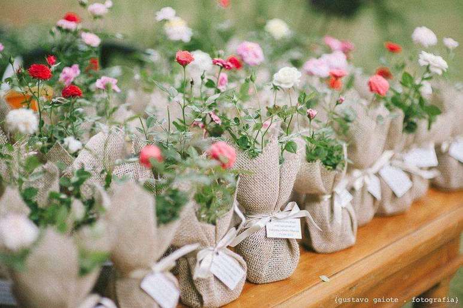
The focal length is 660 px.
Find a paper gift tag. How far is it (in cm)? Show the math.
Location: (227, 270)
Endpoints: (215, 255), (238, 283)
Apparent size = sqrt((238 - 215)^2 + (283 - 255)^2) = 36 px
Actual size ≈ 4.3 cm
Depth = focal length * actual size / apparent size = 660 * 4.3 / 36 = 78.8 cm
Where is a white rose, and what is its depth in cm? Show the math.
Location: (22, 121)
Endpoints: (6, 117), (37, 125)
Apparent size = sqrt((37 - 6)^2 + (125 - 117)^2) = 32 px
Actual size ≈ 3.5 cm
Depth = focal length * actual size / apparent size = 660 * 3.5 / 32 = 72.2 cm
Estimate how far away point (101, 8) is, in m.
0.981
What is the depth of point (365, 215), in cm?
100.5
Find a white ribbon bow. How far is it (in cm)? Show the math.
Location: (268, 217)
Endpoints: (230, 245), (306, 210)
Apparent size = sqrt((306 - 230)^2 + (245 - 210)^2) = 84 px
Actual size ≈ 10.7 cm
Depth = focal length * actual size / apparent size = 660 * 10.7 / 84 = 84.1 cm
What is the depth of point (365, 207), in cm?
99.8
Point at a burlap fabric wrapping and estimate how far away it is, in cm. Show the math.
Location: (263, 203)
Endpoints: (268, 281), (269, 140)
Apparent size = sqrt((269 - 268)^2 + (281 - 140)^2) = 141 px
Actual size ≈ 17.8 cm
Depth = focal length * actual size / apparent size = 660 * 17.8 / 141 = 83.3 cm
